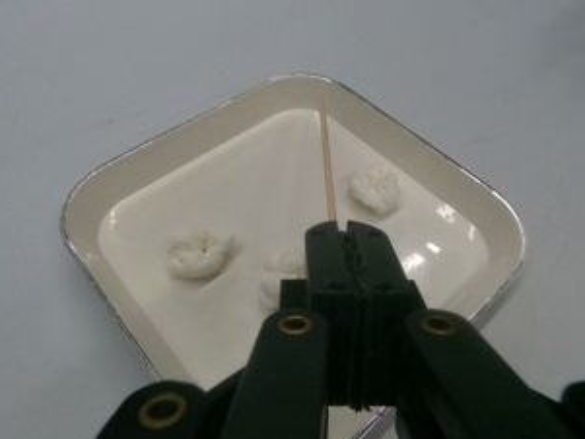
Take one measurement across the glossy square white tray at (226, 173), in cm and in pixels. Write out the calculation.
Physical size ≈ 15.4 cm
Edge pixels: (121, 322), (450, 160)
Size in the image = √((450 − 121)² + (322 − 160)²) = 367 px
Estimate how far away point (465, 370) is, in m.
0.061
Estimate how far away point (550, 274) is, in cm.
18.0
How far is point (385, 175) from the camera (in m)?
0.195
